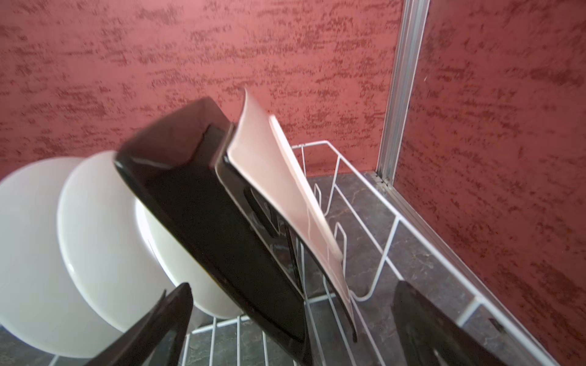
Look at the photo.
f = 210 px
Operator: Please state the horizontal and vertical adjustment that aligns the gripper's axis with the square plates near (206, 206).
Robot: 43 mm to the left; 25 mm up
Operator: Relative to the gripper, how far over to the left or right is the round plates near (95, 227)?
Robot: 142 mm to the left
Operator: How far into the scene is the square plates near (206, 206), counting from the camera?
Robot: 110 mm
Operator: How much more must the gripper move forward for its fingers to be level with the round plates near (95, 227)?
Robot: 60 mm
